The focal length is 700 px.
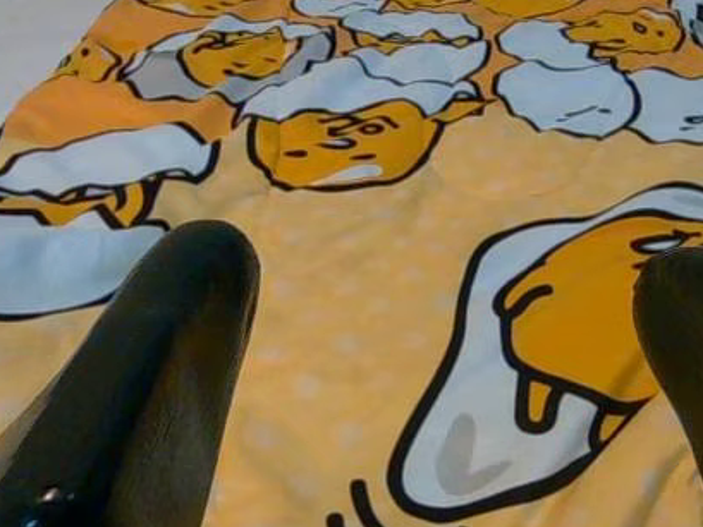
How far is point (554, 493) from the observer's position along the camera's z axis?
0.232 metres

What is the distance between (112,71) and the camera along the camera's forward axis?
567 millimetres

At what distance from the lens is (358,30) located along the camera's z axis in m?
0.645

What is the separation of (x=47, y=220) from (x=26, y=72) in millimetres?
315

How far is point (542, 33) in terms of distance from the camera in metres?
0.619

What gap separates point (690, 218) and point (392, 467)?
22.0cm

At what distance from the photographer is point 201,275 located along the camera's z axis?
87 mm

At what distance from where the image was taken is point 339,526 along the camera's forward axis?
225 millimetres

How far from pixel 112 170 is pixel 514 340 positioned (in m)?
0.266

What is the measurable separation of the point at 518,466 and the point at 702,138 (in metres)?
0.297

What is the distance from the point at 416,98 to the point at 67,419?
46.8 centimetres

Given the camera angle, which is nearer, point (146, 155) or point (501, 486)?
point (501, 486)

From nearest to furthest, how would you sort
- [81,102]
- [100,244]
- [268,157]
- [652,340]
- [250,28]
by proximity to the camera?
[652,340], [100,244], [268,157], [81,102], [250,28]

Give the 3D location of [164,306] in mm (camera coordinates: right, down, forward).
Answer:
(-20, 5, 77)

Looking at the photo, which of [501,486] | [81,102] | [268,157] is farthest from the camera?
[81,102]

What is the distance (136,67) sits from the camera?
57.2cm

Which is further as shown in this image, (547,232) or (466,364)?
(547,232)

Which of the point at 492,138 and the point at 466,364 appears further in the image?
the point at 492,138

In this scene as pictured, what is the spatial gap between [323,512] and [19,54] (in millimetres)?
579

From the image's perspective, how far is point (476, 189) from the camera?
1.297 feet

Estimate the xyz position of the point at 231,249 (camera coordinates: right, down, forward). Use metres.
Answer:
(-0.016, -0.002, 0.097)

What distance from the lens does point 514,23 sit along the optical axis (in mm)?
648

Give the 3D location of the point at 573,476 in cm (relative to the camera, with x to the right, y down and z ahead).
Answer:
(7.4, 7.1, 23.6)
